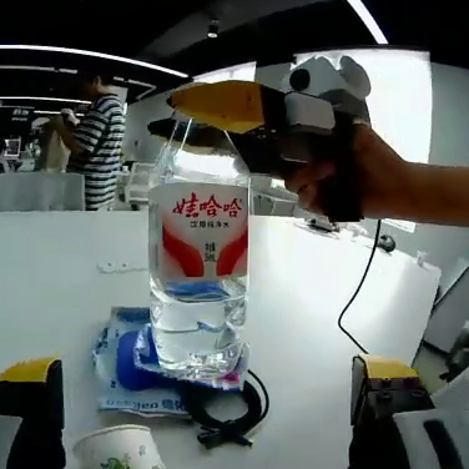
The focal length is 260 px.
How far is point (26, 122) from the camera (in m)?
2.437
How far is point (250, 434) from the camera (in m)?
0.237
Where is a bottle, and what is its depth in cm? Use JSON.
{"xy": [201, 178], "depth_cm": 12.6}
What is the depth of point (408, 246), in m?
1.845
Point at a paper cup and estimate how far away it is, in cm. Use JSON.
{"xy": [120, 459], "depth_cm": 13.9}
